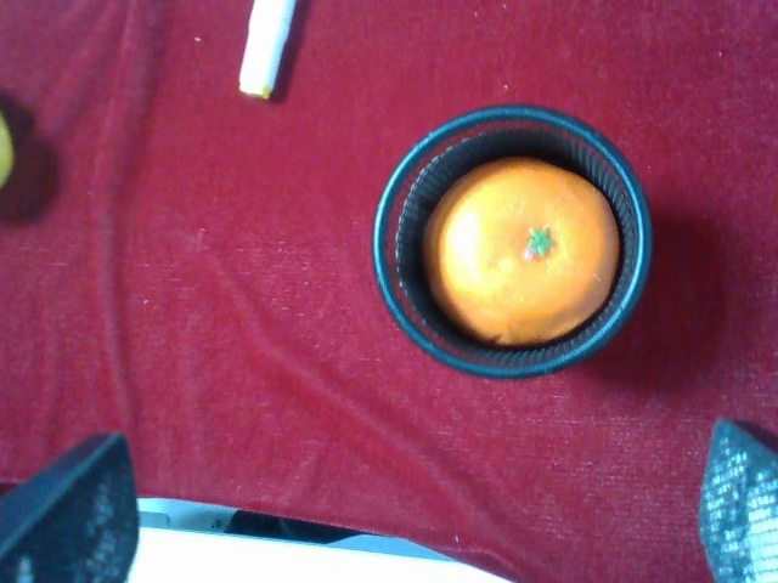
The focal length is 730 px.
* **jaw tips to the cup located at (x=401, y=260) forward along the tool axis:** 14.9 cm
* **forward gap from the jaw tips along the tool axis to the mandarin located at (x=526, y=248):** 14.8 cm
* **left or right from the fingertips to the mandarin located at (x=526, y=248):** right
